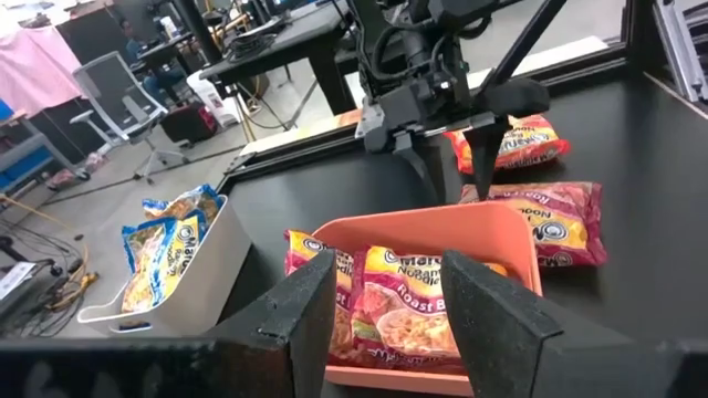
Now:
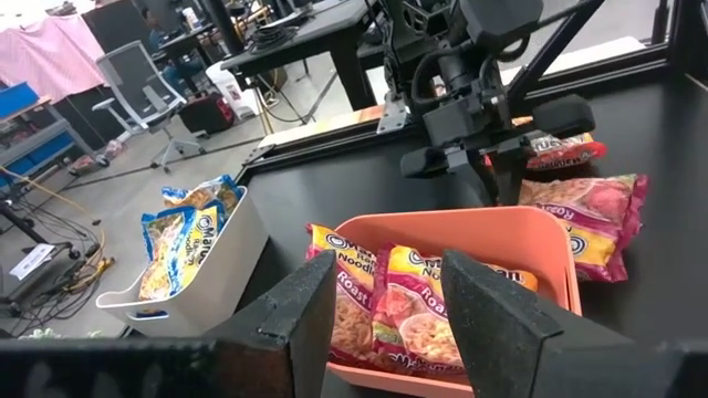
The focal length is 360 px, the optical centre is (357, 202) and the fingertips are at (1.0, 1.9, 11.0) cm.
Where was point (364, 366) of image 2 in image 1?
[346, 364]
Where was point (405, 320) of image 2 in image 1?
[382, 316]
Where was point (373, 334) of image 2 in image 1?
[352, 332]
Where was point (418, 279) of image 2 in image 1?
[394, 277]
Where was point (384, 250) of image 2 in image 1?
[360, 251]
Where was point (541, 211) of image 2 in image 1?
[506, 206]
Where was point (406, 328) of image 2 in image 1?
[383, 324]
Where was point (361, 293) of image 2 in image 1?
[339, 294]
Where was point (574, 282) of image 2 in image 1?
[536, 272]
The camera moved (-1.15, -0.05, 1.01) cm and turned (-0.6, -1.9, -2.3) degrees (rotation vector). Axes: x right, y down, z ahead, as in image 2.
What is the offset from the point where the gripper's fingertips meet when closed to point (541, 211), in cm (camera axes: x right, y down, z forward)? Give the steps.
In image 1: (506, 206)
Lens distortion: small
Corrected for the turn = (506, 206) rotated by (0.6, 1.9, 2.3) degrees = (520, 209)
Parallax in x = 520 − 541 = -21 px
Pixels from centre = 520 − 357 = 163 px
Depth = (focal length × move right − pixels from centre × move ahead) ÷ parallax = (360 × (-1.15) − 163 × 1.01) ÷ (-21) = (-414 − 164.63) ÷ (-21) = -578.63 ÷ (-21) = 27.6 cm
Right of the camera ≈ 14.3 cm
Down from the camera ≈ 0.7 cm
From the fingertips = (right, down, depth) − fingertips = (14.3, 0.7, 27.6) − (1.0, 1.9, 11.0) = (13.3, -1.2, 16.6) cm
Between the fingers? no
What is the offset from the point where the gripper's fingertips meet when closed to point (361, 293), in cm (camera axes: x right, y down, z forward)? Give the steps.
In image 1: (339, 294)
Lens distortion: small
Corrected for the turn = (339, 294) rotated by (0.6, 1.9, 2.3) degrees = (347, 289)
Parallax in x = 347 − 361 = -14 px
Pixels from centre = 347 − 357 = -10 px
Depth = (focal length × move right − pixels from centre × move ahead) ÷ parallax = (360 × (-1.15) − (-10) × 1.01) ÷ (-14) = (-414 − (-10.1)) ÷ (-14) = -403.9 ÷ (-14) = 28.8 cm
Right of the camera = (x − centre x) × depth ÷ focal length = (361 − 357) × 28.8 ÷ 360 = 0.3 cm
Down from the camera = (y − centre y) × depth ÷ focal length = (293 − 202) × 28.8 ÷ 360 = 7.3 cm
From the fingertips = (right, down, depth) − fingertips = (0.3, 7.3, 28.8) − (1.0, 1.9, 11.0) = (-0.7, 5.4, 17.8) cm
Between the fingers? no
